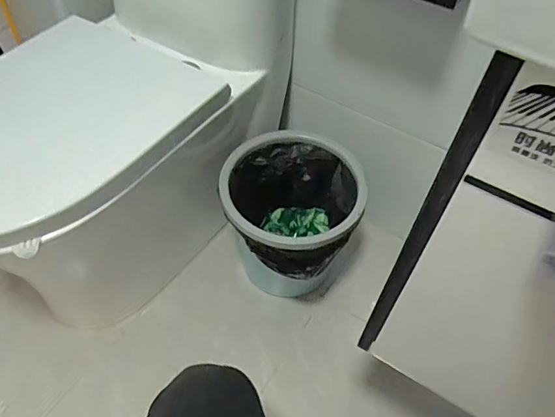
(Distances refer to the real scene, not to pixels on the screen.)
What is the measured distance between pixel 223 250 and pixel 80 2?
0.60 m

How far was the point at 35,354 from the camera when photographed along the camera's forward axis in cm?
97.3

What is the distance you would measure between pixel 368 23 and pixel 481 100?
0.63 metres

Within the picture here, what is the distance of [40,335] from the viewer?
3.210 feet

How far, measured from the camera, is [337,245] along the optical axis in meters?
0.82

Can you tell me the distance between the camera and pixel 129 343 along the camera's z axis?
904 mm

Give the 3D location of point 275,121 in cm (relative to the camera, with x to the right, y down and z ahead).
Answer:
(-0.5, -18.4, 97.3)

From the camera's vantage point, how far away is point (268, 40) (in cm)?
84.9

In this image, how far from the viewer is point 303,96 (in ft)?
3.37

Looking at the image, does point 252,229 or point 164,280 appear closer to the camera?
point 252,229

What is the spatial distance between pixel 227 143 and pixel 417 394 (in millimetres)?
613

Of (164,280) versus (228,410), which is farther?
(164,280)

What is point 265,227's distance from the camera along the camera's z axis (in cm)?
102.1

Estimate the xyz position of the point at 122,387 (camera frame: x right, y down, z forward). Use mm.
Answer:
(-297, 343, 881)

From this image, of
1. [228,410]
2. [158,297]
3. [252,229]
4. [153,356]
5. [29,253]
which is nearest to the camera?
[228,410]

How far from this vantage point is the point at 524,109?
271mm

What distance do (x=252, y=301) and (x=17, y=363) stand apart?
51.3 centimetres

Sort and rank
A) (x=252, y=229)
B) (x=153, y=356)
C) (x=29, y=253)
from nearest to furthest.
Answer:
(x=29, y=253) < (x=252, y=229) < (x=153, y=356)

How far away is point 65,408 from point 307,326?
0.49 m

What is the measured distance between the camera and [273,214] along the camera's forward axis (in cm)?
102.6

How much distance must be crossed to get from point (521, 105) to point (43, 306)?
3.312 ft

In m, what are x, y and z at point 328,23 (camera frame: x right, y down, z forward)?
(0.098, -0.356, 0.883)

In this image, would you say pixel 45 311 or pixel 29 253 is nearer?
pixel 29 253
